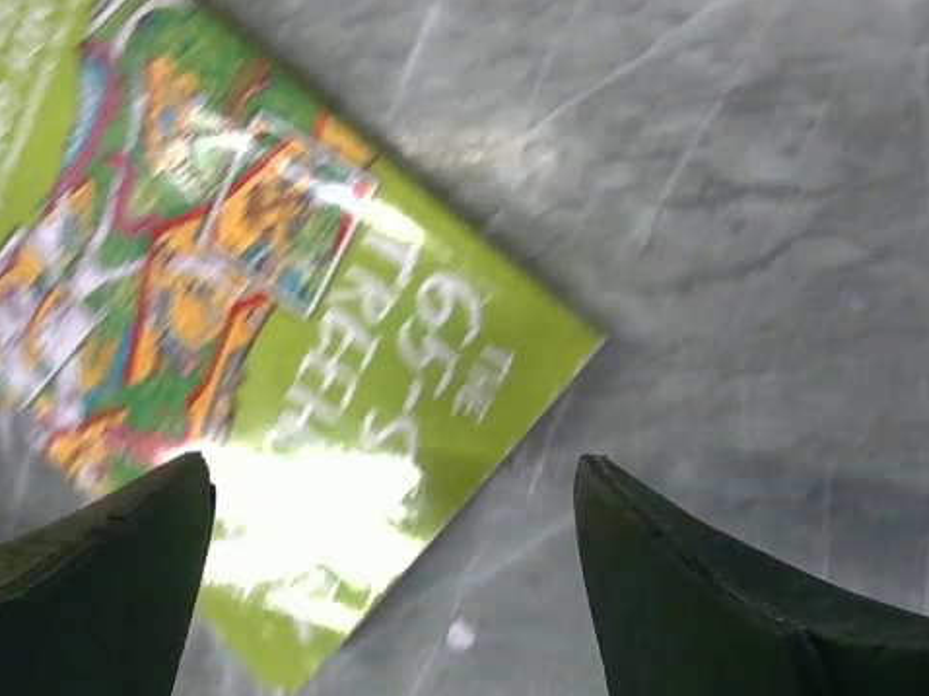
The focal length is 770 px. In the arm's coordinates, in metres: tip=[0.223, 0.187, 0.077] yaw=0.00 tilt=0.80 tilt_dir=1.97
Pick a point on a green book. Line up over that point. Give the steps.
Green book: at (158, 253)
Going straight down, the gripper lands at: (459, 433)
Gap right in the picture ≈ -0.086 m
Gap up in the picture ≈ 0.044 m
Picture right, in the arm's axes = (cos(yaw), sin(yaw)) = (cos(0.00), sin(0.00)) = (1.000, 0.000)
Picture up, in the arm's axes = (-sin(yaw), cos(yaw)) = (0.000, 1.000)
Move = gap right * picture right + gap up * picture up = -0.086 * (1.000, 0.000) + 0.044 * (0.000, 1.000) = (-0.086, 0.044) m
Target = tip + move = (0.223, 0.187) + (-0.086, 0.044) = (0.137, 0.231) m
Length of the move = sqrt((-0.086)^2 + 0.044^2) = 0.097 m
Already lined up (within 0.02 m)? 0.097 >= 0.02, so no
